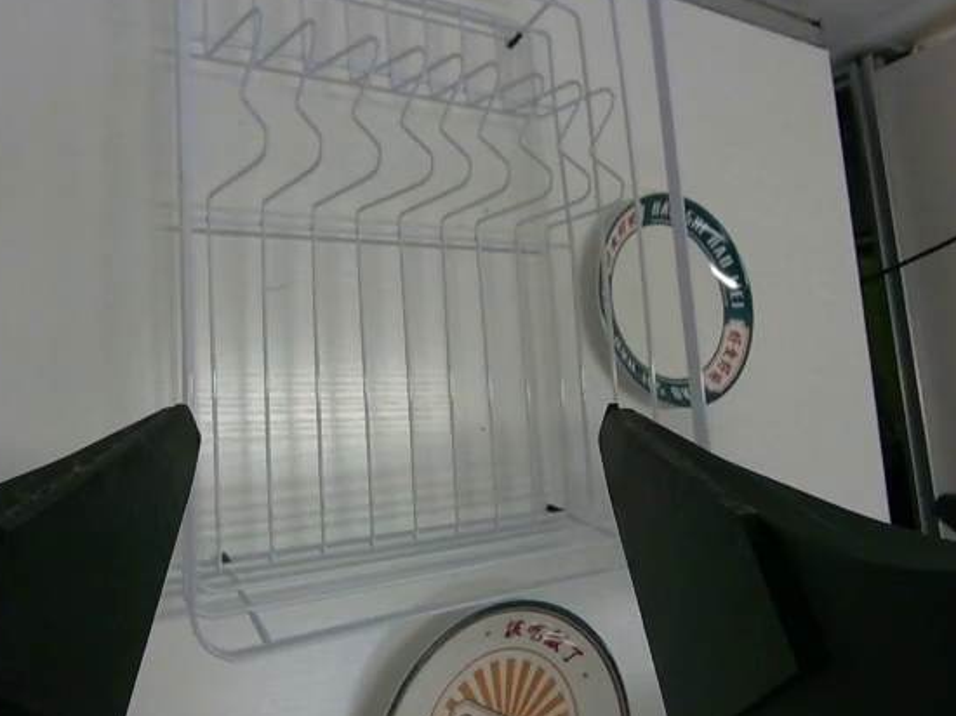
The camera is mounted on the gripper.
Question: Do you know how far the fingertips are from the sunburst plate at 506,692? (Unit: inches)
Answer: About 15.0 inches.

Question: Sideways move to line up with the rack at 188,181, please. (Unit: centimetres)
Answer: 13.2 centimetres to the left.

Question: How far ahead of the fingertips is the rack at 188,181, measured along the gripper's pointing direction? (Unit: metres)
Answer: About 0.250 metres.

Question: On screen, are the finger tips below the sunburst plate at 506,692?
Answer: No.

